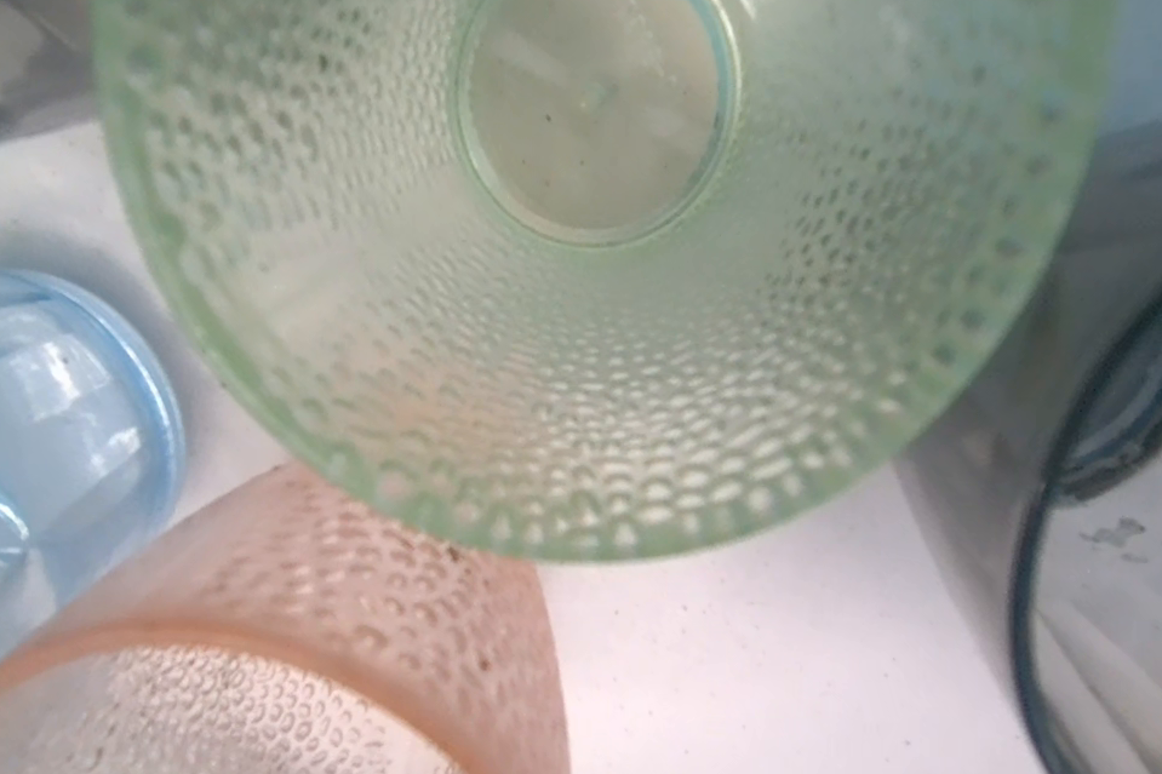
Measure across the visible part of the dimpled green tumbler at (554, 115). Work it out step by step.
Actual size: about 7.8 cm
Edges: (104, 115), (1097, 115)
Apparent size = 1097 - 104 = 993 px
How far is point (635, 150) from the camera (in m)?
0.137
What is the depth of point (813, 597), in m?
0.159
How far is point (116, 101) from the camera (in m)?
0.065
